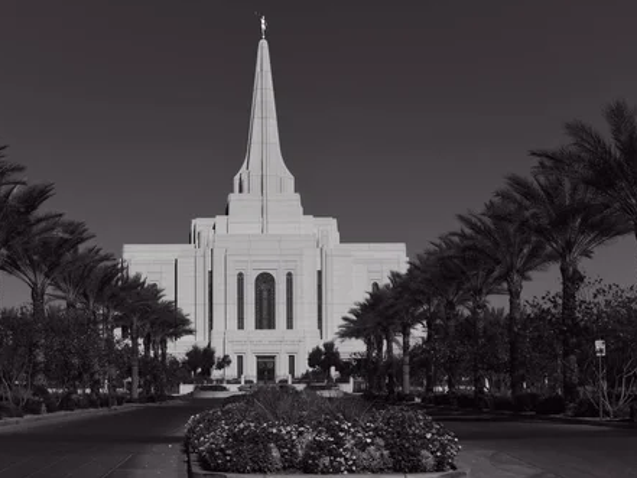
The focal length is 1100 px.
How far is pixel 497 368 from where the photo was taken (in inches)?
1907

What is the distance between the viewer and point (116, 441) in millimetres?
24982

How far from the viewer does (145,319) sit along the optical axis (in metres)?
70.0

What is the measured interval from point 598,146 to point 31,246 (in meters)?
21.2

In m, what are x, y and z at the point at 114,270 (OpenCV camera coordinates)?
(-10.20, 1.59, 54.91)

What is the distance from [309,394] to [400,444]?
15.7ft

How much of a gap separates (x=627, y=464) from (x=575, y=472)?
1891mm

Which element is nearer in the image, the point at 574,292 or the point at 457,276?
the point at 574,292

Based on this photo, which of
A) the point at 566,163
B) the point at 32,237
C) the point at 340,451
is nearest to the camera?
the point at 340,451

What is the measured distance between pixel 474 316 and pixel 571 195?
14.9 meters

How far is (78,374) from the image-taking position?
49.4 meters

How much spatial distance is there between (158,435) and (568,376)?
15641 millimetres

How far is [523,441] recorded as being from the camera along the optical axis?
24287 millimetres

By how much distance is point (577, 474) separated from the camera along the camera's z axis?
16.3 m

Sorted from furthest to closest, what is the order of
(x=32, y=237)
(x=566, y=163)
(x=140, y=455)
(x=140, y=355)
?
(x=140, y=355)
(x=32, y=237)
(x=566, y=163)
(x=140, y=455)

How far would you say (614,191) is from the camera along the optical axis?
105 feet

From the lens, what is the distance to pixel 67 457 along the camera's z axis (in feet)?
64.1

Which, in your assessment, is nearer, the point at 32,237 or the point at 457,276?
the point at 32,237

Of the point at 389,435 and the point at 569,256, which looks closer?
the point at 389,435

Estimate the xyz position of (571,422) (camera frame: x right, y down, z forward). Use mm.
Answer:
(7918, 5750, 34721)

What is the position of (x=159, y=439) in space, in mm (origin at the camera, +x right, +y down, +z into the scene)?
(-3732, 4717, 25756)

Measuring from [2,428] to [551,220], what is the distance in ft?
60.0

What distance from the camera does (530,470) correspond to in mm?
16960
